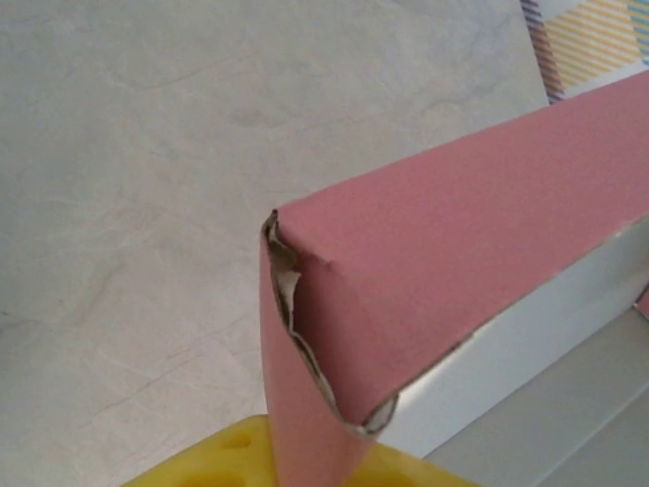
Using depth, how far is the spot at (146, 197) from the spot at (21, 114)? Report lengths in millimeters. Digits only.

73

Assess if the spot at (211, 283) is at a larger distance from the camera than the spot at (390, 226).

yes

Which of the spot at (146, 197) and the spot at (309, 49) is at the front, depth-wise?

spot at (146, 197)

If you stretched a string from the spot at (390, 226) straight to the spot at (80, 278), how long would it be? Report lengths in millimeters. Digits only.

229

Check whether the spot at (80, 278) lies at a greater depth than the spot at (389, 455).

yes

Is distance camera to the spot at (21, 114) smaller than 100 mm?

no

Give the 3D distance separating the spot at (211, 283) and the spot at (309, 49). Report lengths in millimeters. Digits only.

193

